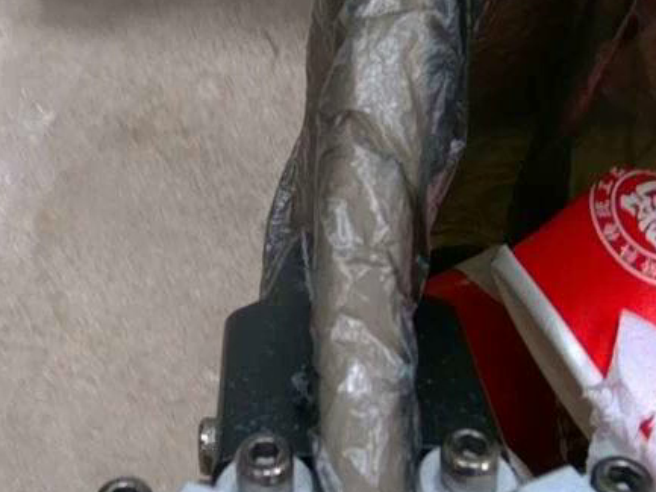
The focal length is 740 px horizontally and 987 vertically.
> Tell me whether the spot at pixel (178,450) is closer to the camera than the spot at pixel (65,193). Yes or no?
Yes.
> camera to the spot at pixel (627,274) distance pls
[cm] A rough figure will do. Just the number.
22
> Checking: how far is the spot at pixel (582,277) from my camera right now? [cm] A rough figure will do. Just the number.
22
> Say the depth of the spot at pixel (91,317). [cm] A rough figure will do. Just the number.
54
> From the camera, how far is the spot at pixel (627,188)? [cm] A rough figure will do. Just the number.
24
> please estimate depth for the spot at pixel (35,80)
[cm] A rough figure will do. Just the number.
66
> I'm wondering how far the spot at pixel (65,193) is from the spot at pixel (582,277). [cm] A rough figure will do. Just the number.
48
